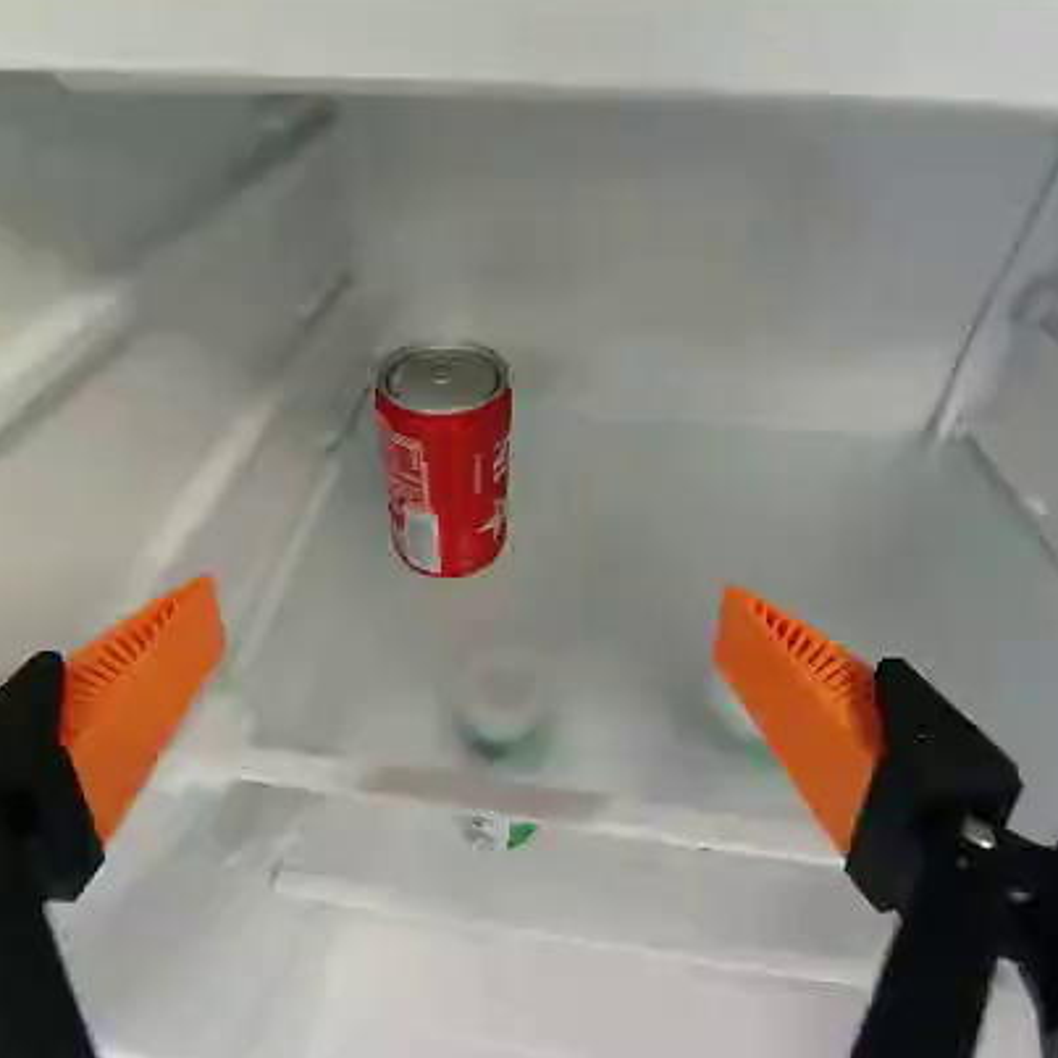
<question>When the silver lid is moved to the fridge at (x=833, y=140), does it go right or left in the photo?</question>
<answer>right</answer>
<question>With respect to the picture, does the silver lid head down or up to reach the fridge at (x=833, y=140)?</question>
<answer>up</answer>
